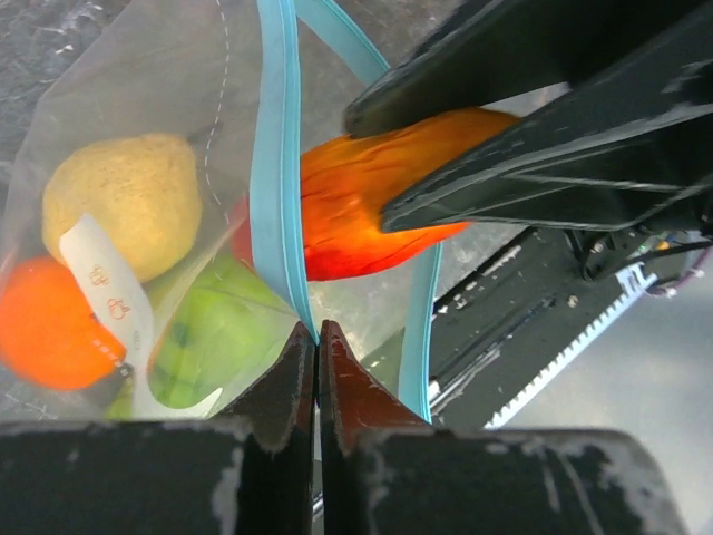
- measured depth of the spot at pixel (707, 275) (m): 0.551
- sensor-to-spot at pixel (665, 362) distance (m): 0.530
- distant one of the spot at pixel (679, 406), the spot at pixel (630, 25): spot at pixel (679, 406)
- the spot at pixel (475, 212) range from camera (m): 0.143
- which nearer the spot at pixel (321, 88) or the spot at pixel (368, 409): spot at pixel (368, 409)
